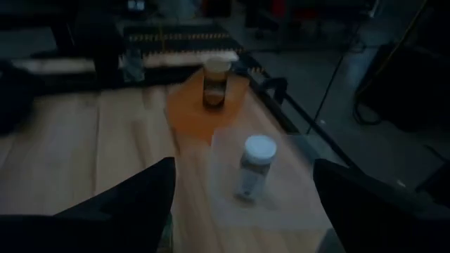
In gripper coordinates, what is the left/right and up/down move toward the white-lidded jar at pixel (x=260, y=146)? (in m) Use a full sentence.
Aligning the claw with the white-lidded jar at pixel (x=260, y=146) in the gripper frame takes 0.035 metres right and 0.080 metres down.

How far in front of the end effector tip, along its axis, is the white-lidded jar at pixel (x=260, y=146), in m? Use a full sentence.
Projected onto the approach axis, the distance from the fingertips to the white-lidded jar at pixel (x=260, y=146) comes to 0.192 metres.

